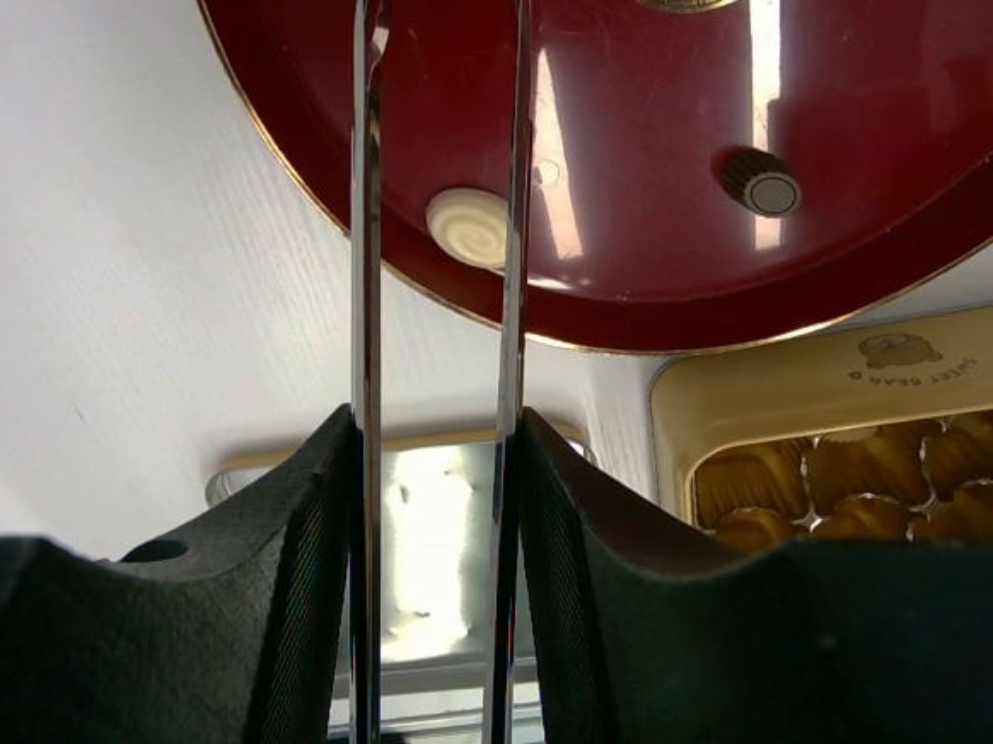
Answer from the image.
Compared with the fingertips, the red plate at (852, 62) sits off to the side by 13.6 centimetres right.
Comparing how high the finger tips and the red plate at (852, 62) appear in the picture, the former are lower.
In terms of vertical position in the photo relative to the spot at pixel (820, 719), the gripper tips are further up.
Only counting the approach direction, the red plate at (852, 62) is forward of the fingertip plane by 12.6 centimetres.
